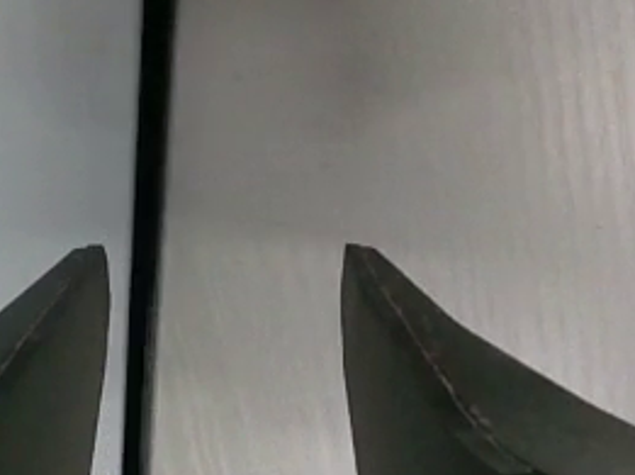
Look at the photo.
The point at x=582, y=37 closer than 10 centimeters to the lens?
no
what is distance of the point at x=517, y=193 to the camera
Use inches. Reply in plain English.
Along the camera's viewing axis, the point at x=517, y=193 is 6.8 inches out.
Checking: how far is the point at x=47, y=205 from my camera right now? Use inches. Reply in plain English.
The point at x=47, y=205 appears at a camera distance of 7.1 inches.
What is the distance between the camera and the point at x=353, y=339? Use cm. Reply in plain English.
The point at x=353, y=339 appears at a camera distance of 14.4 centimeters.
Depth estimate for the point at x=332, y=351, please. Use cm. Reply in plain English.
The range from the camera to the point at x=332, y=351 is 19.0 centimeters.
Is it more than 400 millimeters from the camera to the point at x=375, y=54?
no
